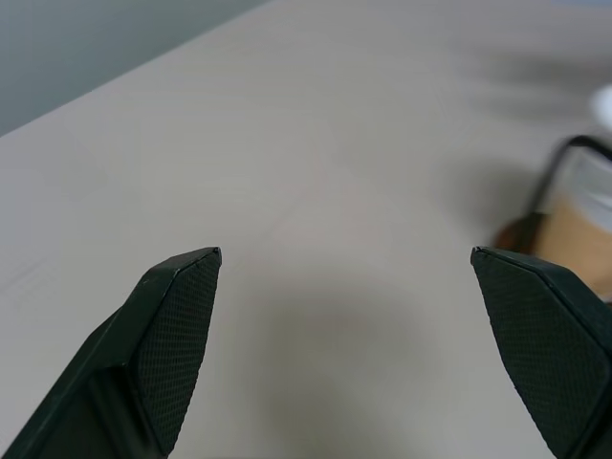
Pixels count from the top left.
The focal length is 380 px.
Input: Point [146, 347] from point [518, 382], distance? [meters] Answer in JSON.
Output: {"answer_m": 0.076}
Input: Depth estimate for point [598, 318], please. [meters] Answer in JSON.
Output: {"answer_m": 0.062}
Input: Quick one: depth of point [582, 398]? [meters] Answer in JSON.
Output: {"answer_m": 0.061}
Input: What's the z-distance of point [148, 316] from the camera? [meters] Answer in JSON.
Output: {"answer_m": 0.064}
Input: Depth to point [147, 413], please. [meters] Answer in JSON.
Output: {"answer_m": 0.062}
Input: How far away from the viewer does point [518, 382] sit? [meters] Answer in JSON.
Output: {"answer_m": 0.081}
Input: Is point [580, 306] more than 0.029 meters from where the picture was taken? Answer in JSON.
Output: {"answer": true}
